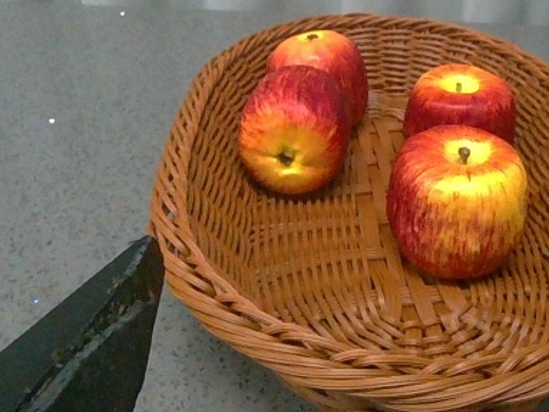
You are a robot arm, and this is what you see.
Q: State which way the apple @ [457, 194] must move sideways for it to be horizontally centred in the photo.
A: left
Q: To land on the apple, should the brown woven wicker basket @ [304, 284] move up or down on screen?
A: up
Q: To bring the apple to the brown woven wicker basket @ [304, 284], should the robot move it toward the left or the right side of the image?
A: left
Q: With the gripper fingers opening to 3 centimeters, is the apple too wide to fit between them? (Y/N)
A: Y
